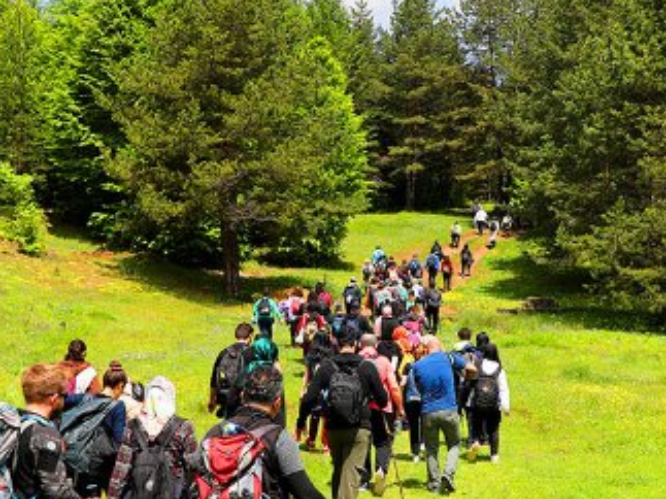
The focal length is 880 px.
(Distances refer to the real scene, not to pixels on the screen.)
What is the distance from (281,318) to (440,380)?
56.7 feet

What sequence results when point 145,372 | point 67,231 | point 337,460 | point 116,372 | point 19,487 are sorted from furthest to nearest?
1. point 67,231
2. point 145,372
3. point 337,460
4. point 116,372
5. point 19,487

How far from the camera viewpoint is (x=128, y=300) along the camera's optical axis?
3393cm

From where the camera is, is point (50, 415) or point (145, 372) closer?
point (50, 415)

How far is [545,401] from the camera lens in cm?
2314

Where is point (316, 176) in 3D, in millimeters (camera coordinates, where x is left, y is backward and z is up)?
(834, -39053, 3121)

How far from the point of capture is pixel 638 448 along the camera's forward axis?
19.3m

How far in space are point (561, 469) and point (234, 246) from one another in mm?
24539

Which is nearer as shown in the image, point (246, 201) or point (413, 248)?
point (246, 201)

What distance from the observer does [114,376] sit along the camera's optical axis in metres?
9.59

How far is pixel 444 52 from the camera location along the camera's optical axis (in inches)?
3153

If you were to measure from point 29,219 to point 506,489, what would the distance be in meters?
28.3

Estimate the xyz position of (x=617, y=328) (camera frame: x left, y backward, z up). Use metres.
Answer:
(-11.35, -37.22, -3.34)

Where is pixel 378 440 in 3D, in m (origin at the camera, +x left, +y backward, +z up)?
(-0.66, -13.15, -2.88)

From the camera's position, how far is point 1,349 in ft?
72.1

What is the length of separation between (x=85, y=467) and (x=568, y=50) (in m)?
45.4

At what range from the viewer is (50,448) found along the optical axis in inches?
235

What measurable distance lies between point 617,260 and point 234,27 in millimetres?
18423

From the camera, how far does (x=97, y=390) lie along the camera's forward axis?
33.0ft

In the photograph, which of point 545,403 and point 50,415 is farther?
point 545,403

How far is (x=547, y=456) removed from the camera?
59.0 ft

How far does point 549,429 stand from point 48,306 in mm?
16249

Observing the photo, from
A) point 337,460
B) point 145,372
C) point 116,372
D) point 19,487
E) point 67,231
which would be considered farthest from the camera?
point 67,231
